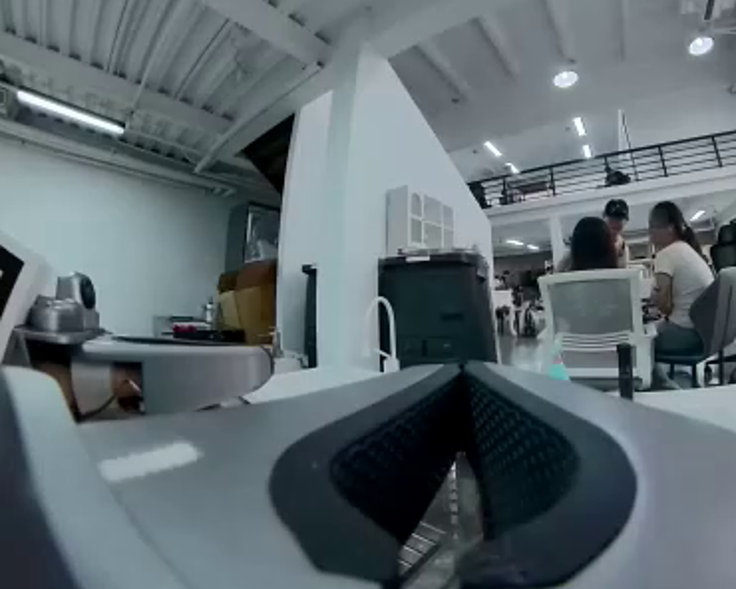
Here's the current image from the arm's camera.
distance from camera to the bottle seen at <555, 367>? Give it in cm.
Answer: 78 centimetres.
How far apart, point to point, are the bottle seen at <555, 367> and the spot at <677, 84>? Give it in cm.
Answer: 634 centimetres.
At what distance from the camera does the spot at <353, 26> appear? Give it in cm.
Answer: 149 centimetres.
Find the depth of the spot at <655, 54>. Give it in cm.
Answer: 254 centimetres.
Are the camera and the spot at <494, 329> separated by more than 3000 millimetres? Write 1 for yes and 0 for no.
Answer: 0
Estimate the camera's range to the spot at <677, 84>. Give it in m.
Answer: 2.54 metres.
